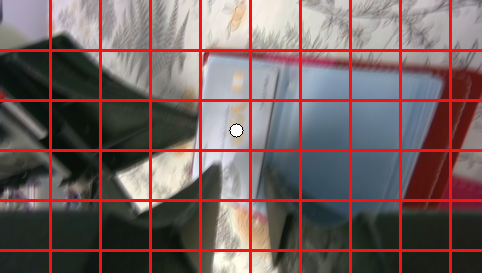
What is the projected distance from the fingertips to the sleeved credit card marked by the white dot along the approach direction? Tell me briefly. 2.5 centimetres along the approach axis.
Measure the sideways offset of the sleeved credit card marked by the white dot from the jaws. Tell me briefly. It's 0.4 centimetres to the left.
